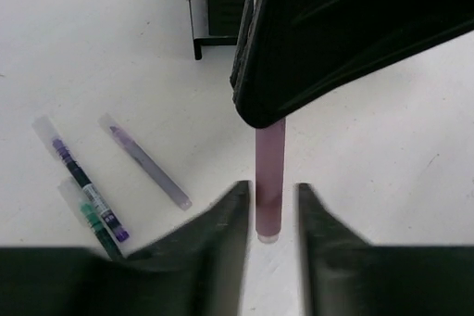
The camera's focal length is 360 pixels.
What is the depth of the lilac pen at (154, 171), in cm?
35.4
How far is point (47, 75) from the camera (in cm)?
35.4
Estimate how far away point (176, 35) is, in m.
0.39
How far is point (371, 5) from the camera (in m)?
0.10
